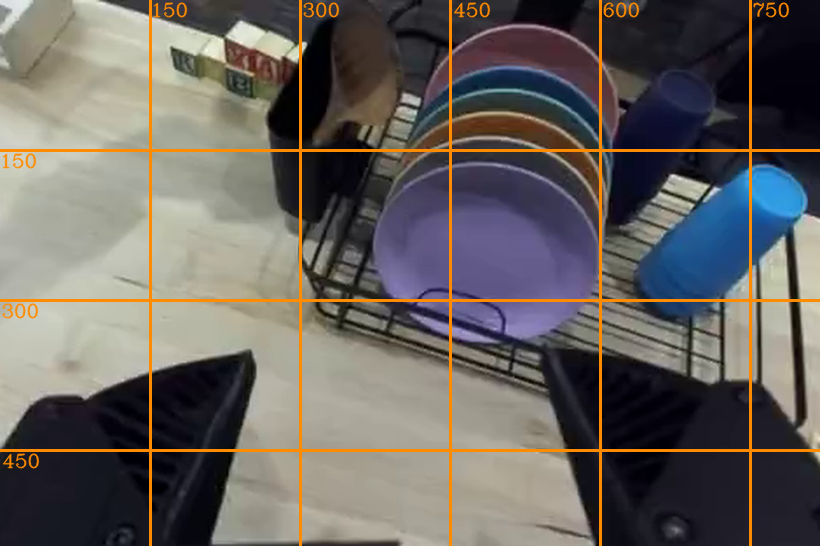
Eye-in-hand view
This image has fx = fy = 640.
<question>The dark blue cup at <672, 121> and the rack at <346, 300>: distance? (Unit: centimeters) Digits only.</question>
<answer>30.8</answer>
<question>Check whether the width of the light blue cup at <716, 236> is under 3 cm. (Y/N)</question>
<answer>N</answer>
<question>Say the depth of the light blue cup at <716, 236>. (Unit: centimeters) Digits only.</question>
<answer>51.5</answer>
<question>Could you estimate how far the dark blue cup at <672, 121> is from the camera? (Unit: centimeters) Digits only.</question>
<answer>52.5</answer>
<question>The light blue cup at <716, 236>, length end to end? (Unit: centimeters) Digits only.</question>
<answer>16.0</answer>
